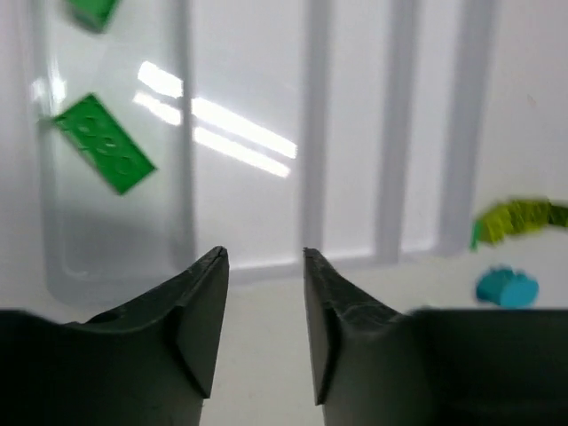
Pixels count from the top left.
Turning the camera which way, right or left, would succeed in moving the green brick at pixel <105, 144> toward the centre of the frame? Left
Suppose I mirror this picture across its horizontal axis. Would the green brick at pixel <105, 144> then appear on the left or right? Left
